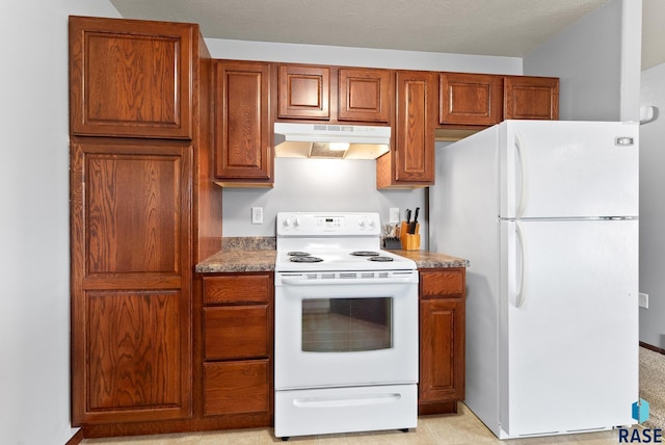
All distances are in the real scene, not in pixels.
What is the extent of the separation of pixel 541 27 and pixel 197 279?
2.79 m

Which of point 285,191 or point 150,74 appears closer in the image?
point 150,74

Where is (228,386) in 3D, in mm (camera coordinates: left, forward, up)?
(565, 1891, -886)

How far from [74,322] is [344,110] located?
6.42 ft

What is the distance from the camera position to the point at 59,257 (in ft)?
5.60

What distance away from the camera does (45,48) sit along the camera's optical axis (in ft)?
5.18

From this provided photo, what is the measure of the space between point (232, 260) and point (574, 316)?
1.90 metres

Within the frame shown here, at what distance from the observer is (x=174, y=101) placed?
185 centimetres

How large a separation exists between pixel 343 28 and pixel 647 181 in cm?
309

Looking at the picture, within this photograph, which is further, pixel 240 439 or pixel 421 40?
pixel 421 40

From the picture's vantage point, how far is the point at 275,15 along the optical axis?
2254 millimetres

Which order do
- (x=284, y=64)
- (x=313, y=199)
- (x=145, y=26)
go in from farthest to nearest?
(x=313, y=199) > (x=284, y=64) > (x=145, y=26)

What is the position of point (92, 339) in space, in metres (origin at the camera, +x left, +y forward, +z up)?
(1.24, 1.80, -0.60)

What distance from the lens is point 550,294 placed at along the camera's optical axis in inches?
72.4

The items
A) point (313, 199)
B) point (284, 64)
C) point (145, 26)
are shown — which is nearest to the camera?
point (145, 26)

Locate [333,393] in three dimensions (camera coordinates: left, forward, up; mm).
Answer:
(-3, 1916, -938)

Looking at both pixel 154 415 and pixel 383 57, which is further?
pixel 383 57

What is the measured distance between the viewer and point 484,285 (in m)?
2.03

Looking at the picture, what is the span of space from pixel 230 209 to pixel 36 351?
1.38 meters

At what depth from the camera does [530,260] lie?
5.95 feet

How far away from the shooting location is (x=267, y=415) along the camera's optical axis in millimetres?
1977

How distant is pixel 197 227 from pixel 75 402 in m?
1.08

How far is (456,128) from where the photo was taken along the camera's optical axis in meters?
2.49
